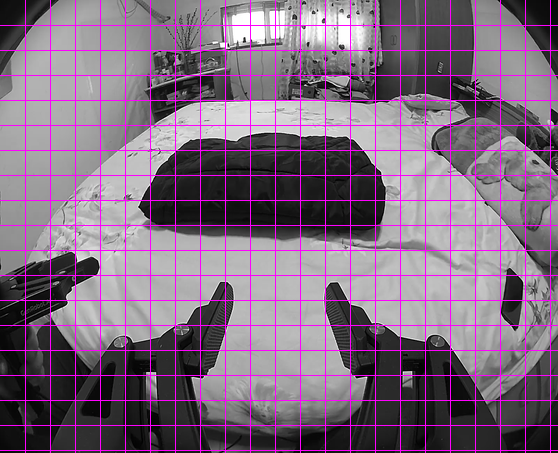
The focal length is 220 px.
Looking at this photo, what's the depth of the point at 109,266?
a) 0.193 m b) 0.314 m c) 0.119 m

b

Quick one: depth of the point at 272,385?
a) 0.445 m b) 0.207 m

b

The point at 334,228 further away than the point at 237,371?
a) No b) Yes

b

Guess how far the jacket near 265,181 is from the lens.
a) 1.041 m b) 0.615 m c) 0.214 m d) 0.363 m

d

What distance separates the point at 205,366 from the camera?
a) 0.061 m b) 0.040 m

a

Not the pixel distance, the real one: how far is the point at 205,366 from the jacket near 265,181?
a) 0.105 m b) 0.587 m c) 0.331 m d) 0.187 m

c

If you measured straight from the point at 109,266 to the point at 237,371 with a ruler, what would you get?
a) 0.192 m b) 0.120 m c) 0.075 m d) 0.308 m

d

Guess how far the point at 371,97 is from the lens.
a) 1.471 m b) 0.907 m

a

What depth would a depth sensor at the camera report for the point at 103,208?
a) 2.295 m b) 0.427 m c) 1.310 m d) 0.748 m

b

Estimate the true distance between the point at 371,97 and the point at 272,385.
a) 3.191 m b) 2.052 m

b

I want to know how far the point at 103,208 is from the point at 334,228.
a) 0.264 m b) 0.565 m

b

